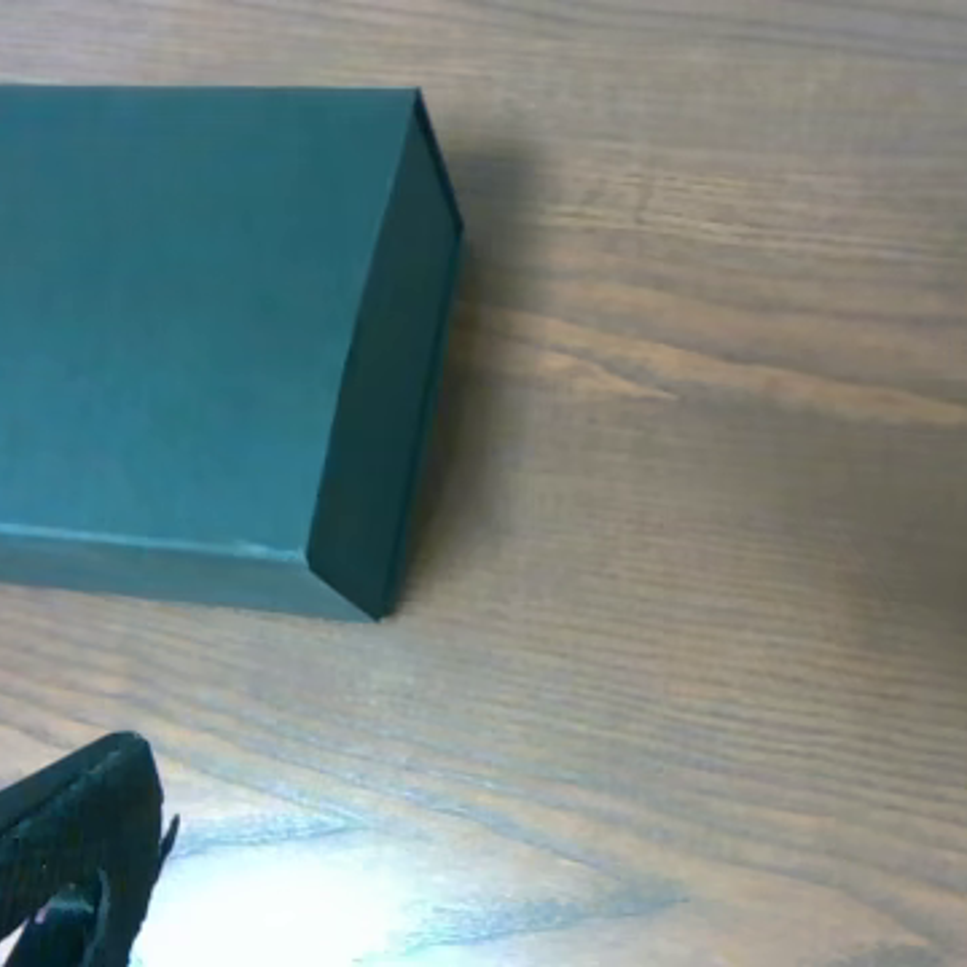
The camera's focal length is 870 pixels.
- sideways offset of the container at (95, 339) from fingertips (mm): 156 to the left
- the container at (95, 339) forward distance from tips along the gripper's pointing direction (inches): 8.0
